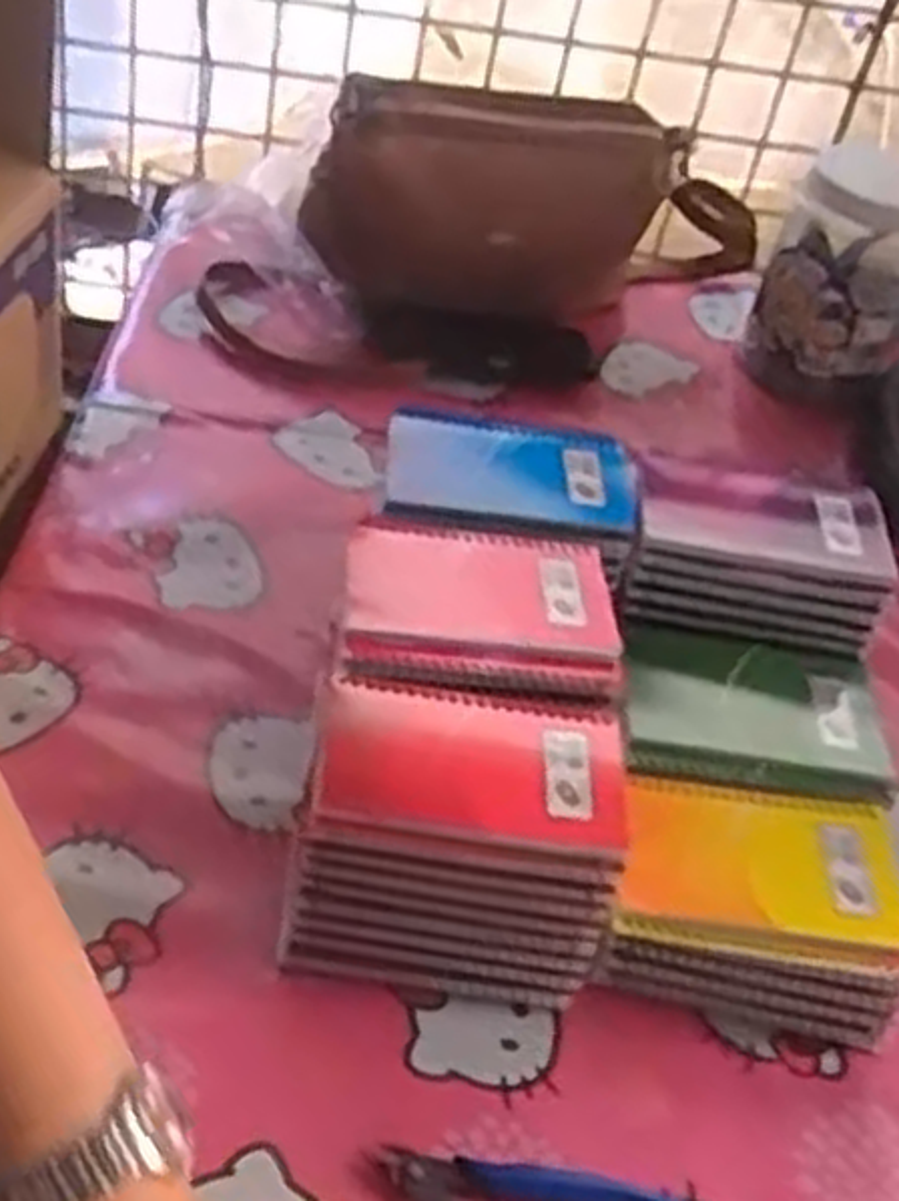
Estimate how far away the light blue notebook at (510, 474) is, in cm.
78.6
